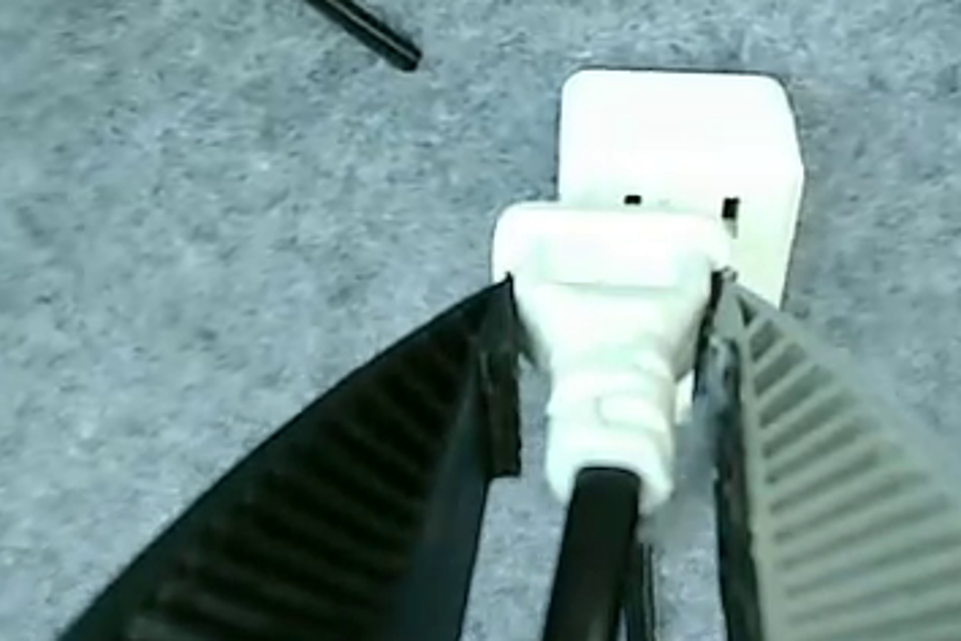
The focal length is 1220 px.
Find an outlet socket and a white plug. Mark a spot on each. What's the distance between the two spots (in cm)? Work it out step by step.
Outlet socket: at (674, 137), depth ≈ 14.7 cm
White plug: at (598, 264), depth ≈ 14.0 cm
Gap across the image ≈ 1.7 cm
Depth gap = 14.7 - 14.0 = 0.7 cm
Distance = sqrt(gap across the image^2 + depth gap^2) = sqrt(1.7^2 + 0.7^2) = 1.8 cm
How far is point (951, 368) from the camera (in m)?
0.192
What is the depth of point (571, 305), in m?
0.134
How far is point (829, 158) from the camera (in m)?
0.172
